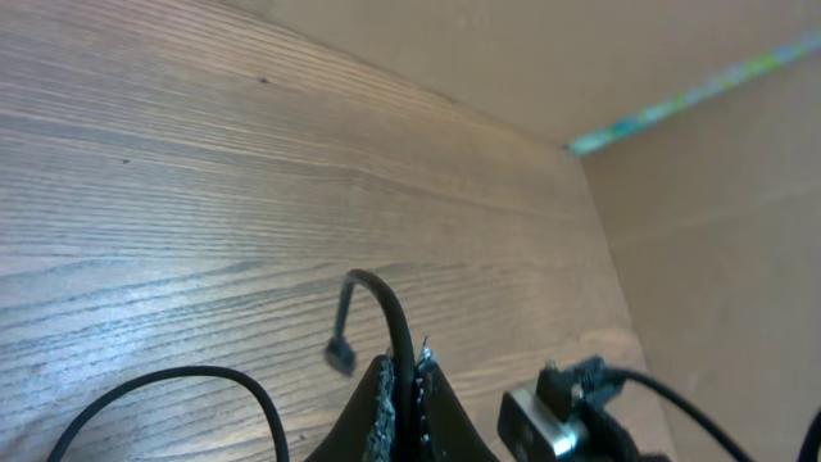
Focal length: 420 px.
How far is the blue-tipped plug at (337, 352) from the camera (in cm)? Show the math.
Physical span: about 3.1 cm
Opposite edges: (328, 343), (353, 368)
Apparent span = sqrt((353 - 328)^2 + (368 - 343)^2) = 35 px
Distance from the camera = focal length * physical span / apparent span = 420 * 3.1 / 35 = 37.2 cm
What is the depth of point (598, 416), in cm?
18.6
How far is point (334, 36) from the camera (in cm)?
46.4
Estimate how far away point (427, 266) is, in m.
0.466
